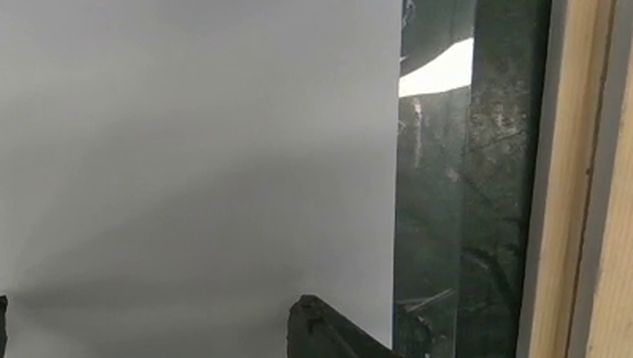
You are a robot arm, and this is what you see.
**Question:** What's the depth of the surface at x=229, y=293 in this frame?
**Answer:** 151mm

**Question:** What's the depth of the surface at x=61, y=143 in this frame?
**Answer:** 136mm

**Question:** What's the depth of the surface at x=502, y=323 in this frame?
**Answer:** 159mm

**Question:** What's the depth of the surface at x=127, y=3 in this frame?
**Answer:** 129mm

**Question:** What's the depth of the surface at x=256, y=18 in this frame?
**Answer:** 132mm

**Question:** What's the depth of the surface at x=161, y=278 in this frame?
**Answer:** 148mm

